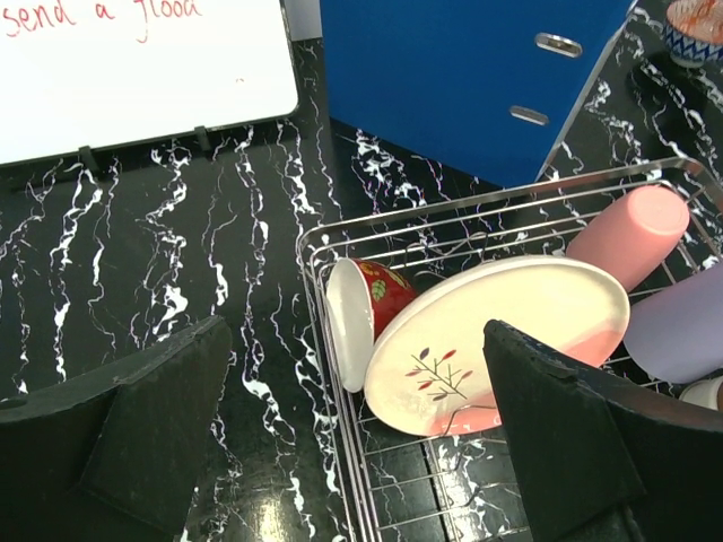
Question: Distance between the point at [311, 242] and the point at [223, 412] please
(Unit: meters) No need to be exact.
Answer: 0.21

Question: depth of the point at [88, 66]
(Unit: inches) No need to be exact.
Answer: 20

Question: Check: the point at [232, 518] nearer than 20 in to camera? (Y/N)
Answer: Y

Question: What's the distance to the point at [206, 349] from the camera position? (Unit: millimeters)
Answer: 126

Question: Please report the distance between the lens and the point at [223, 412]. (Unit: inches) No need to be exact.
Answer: 17

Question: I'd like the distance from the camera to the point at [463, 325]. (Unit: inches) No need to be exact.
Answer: 12

